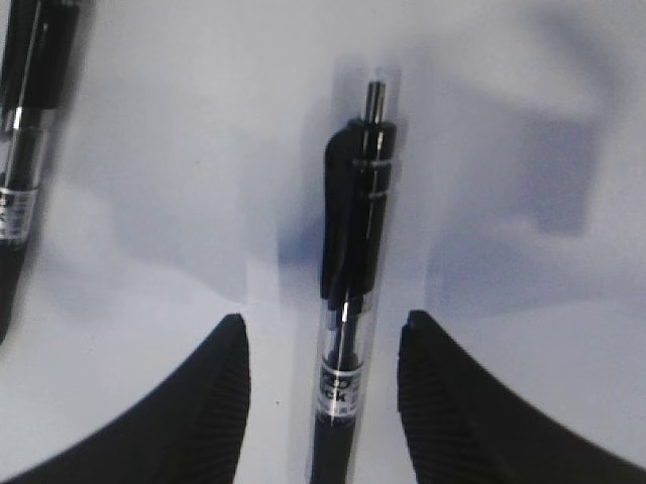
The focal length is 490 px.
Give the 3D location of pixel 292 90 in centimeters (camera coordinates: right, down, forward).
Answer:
(-0.8, -3.1, 11.7)

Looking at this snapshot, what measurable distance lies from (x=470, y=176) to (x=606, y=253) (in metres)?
0.038

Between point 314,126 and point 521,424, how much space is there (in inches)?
3.03

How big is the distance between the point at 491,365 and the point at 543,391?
1.6 centimetres

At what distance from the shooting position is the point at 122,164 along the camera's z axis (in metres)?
0.132

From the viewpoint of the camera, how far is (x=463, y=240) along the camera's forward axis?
0.408ft

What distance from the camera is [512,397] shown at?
8.1 cm

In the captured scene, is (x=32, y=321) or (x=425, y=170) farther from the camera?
(x=32, y=321)

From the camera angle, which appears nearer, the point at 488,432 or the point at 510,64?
the point at 488,432

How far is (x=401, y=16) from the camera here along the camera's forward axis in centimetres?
10.8

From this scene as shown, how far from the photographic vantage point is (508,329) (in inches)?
5.18

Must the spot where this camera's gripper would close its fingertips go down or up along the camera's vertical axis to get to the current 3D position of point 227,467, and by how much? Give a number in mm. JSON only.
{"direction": "down", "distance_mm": 23}

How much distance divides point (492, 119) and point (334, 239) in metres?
0.046

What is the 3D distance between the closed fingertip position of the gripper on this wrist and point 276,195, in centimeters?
3.5

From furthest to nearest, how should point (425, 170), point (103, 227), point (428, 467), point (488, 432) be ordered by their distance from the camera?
point (103, 227)
point (425, 170)
point (428, 467)
point (488, 432)

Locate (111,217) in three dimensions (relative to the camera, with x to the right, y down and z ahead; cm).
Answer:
(-6.0, -0.2, 13.9)

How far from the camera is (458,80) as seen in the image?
4.35 inches

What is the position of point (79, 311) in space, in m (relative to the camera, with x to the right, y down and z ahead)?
(-0.076, 0.027, 0.154)

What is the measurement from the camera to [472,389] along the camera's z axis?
8.3cm

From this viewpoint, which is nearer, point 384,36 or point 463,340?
point 384,36

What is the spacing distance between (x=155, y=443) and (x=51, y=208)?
0.096 metres

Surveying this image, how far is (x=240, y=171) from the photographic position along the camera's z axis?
12.7 cm

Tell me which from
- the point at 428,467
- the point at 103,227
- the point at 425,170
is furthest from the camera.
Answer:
the point at 103,227

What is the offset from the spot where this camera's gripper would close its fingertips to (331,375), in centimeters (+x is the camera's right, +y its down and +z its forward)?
(0.3, 1.6, 1.3)

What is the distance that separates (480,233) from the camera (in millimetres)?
123

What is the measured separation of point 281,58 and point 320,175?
29mm

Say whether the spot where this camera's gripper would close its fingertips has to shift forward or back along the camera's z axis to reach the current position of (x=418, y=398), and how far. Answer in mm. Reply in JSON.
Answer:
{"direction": "back", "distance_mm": 20}
